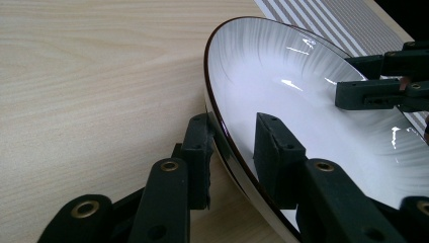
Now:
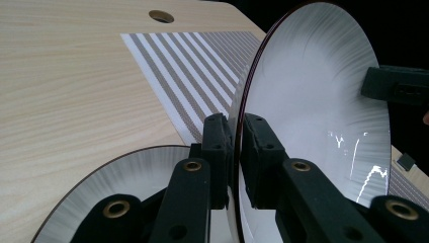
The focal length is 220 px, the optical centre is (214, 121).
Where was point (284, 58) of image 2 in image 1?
out of view
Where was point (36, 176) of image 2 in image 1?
[170, 39]
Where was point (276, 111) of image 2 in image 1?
out of view
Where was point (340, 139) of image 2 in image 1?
out of view
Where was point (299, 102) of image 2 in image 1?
out of view
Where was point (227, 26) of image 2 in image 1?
out of view
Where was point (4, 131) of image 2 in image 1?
out of view
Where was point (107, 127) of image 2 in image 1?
[217, 14]
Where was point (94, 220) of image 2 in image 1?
on the gripper
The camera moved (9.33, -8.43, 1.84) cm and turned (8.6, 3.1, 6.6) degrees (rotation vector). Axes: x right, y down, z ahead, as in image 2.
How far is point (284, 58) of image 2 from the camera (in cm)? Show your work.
In image 1: out of view, so can't triangulate
Estimated depth ≈ 13.5 cm
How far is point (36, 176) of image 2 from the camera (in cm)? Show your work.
In image 1: (170, 39)
Lens distortion: small
Corrected for the turn = (170, 39) rotated by (-8.6, -3.1, -6.6) degrees = (153, 80)
Disparity in x = 153 − 36 = 117 px
Pixels from centre = 153 − 214 = -61 px
Depth = (focal length × move right − pixels from centre × move ahead) ÷ disparity = (220 × 9.33 − (-61) × 1.84) ÷ 117 = (2052.6 − (-112.24)) ÷ 117 = 2164.84 ÷ 117 = 18.5 cm
